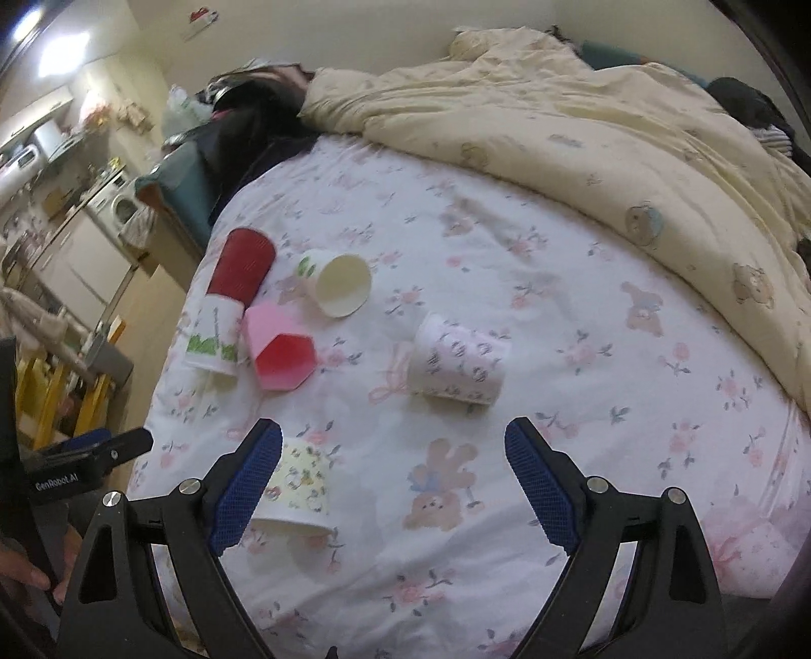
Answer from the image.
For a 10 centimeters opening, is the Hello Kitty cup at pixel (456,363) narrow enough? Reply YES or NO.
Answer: YES
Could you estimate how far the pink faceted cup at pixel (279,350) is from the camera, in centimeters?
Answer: approx. 28 centimeters
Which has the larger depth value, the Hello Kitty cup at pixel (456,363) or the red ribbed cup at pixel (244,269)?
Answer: the red ribbed cup
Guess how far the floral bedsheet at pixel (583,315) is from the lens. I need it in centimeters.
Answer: approx. 27 centimeters
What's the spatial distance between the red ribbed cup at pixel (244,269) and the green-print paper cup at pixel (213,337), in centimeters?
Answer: approx. 13 centimeters
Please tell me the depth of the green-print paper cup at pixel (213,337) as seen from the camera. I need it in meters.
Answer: approx. 0.29 meters
